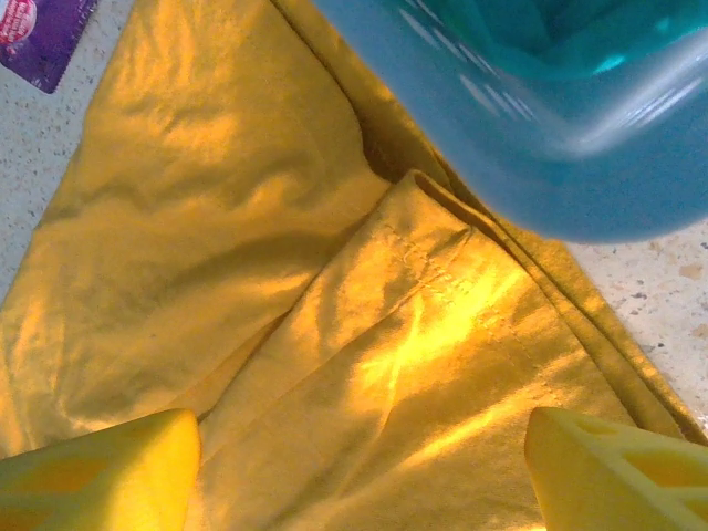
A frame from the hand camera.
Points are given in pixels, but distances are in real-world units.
### Compute the norm of the vector from point x=210, y=137 to point x=162, y=193.
40mm or so.

### Is point x=191, y=173 or point x=370, y=127 the nearer one?
Point x=370, y=127.

### How far off is point x=162, y=193 from whoever took this picture?
The camera is 198mm from point x=162, y=193.

### In terms of depth, which comes first from the camera: point x=392, y=160 or point x=326, y=483?
Point x=392, y=160, I think.

### does point x=85, y=131 sit further than 430mm away from the lens
(Y/N)
N

### Quick one: depth of point x=210, y=137?
Roughly 178mm.

### Distance of point x=370, y=127 relative to point x=326, y=483?
158mm or so.

